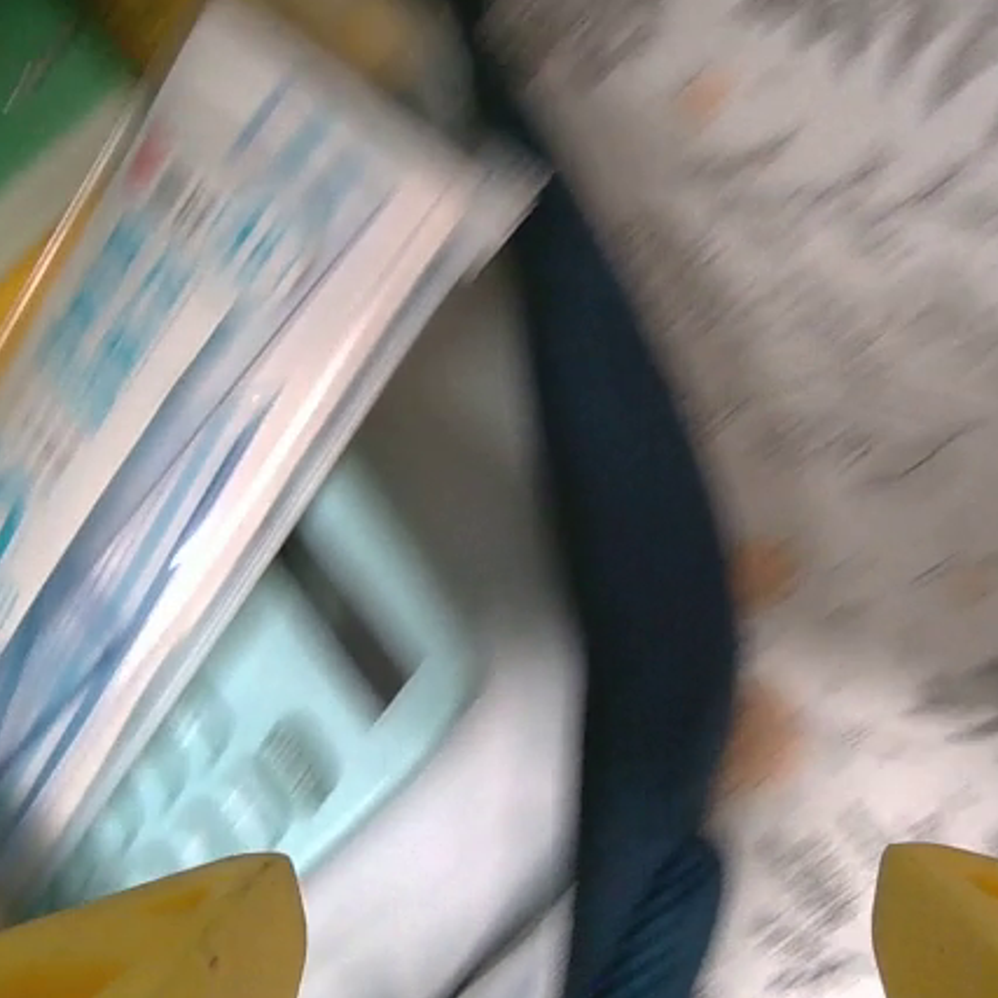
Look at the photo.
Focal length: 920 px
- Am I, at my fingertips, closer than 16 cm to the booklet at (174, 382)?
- Yes
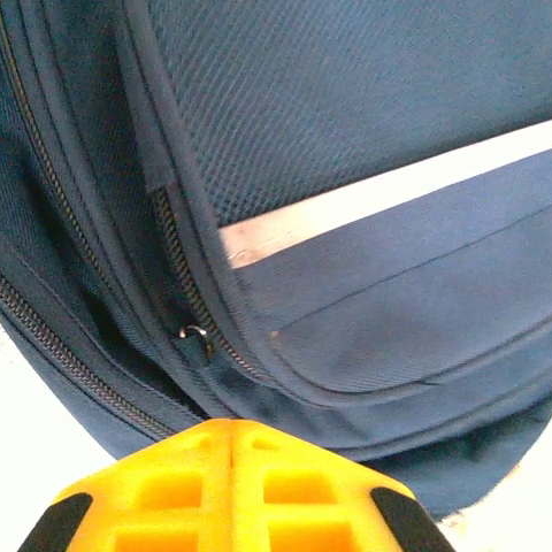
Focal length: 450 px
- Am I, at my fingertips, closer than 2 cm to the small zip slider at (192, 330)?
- No
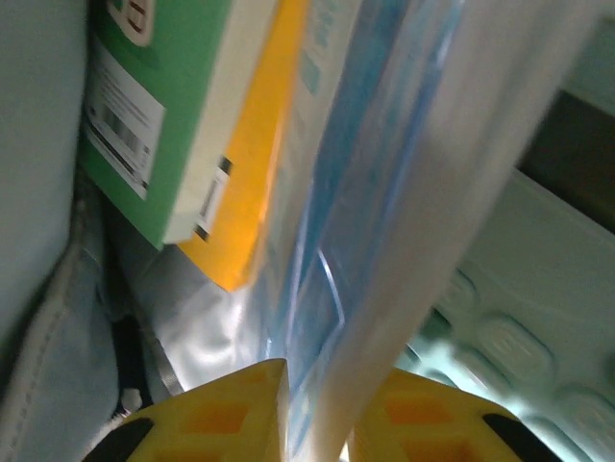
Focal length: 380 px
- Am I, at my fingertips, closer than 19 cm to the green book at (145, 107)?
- Yes
